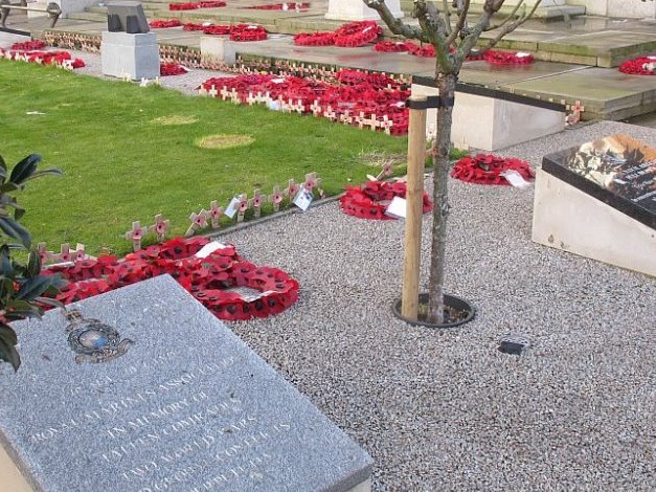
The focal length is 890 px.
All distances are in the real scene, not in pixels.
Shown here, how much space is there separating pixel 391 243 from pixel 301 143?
3238 millimetres

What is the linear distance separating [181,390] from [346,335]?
189 cm

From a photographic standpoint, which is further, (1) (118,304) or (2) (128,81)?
(2) (128,81)

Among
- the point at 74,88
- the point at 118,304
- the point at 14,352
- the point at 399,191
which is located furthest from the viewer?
the point at 74,88

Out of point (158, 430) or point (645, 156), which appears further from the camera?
point (645, 156)

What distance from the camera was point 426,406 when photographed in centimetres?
462

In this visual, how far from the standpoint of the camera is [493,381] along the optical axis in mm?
4875

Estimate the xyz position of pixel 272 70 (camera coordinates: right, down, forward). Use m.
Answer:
(-0.91, -2.86, 14.41)

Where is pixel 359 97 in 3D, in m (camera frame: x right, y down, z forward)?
(0.41, -1.93, 11.52)

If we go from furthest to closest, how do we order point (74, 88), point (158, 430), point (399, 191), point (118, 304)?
point (74, 88), point (399, 191), point (118, 304), point (158, 430)

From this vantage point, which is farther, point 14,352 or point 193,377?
point 193,377

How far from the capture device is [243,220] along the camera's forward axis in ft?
24.2

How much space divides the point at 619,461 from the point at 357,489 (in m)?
1.38

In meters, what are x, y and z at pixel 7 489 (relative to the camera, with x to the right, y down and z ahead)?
(-1.26, 0.96, 3.45)

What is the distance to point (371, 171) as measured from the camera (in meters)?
8.89

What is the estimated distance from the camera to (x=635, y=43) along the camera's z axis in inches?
555

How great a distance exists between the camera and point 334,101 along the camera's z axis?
1133 centimetres

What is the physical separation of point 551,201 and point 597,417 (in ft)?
8.04

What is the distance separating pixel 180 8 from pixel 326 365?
59.9ft

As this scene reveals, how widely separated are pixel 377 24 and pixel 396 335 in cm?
1221

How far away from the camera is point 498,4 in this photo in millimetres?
5004

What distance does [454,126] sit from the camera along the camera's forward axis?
980cm

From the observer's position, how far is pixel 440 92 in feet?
16.9
